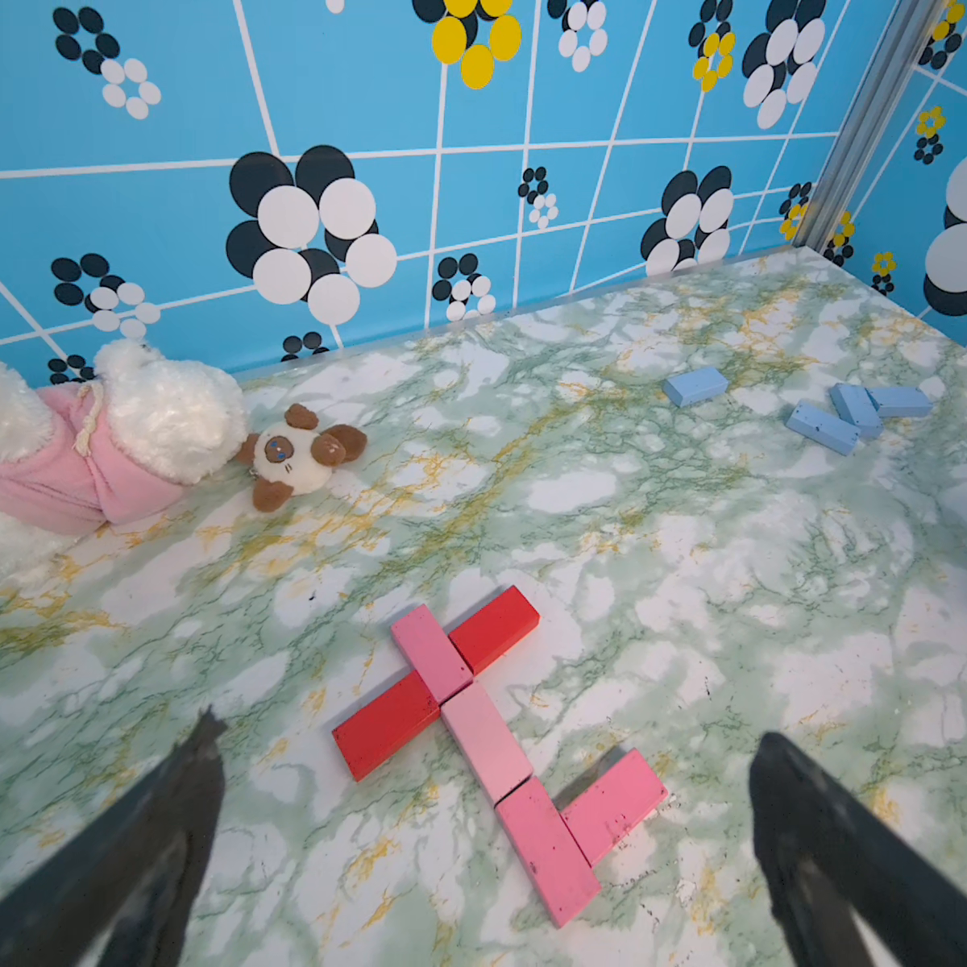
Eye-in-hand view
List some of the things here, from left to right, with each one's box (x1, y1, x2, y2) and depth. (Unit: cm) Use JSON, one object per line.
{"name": "brown and white plush toy", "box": [235, 404, 367, 513], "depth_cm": 45.0}
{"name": "red block", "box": [333, 672, 441, 782], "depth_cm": 33.5}
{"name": "pink block", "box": [392, 605, 473, 703], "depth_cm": 37.4}
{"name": "pink block", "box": [441, 681, 533, 803], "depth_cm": 33.5}
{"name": "red block", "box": [449, 587, 540, 675], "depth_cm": 38.2}
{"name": "pink block", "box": [496, 778, 600, 928], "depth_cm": 29.5}
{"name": "pink block", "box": [562, 749, 668, 867], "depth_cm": 31.8}

